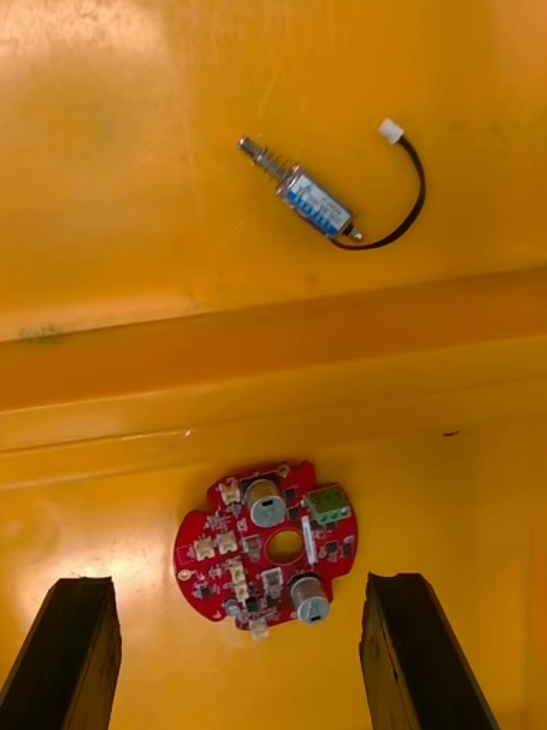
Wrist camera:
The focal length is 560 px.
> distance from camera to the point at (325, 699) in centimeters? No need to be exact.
33 cm.
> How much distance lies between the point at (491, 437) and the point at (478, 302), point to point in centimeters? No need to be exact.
8 cm.
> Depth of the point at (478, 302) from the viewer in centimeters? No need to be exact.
22 cm.
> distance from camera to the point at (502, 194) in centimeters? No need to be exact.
23 cm.
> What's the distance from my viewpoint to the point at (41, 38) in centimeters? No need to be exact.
20 cm.
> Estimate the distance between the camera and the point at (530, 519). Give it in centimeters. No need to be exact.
29 cm.
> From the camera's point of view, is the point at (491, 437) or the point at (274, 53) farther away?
The point at (491, 437).
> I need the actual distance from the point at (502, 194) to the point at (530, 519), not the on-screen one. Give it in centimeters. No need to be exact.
16 cm.
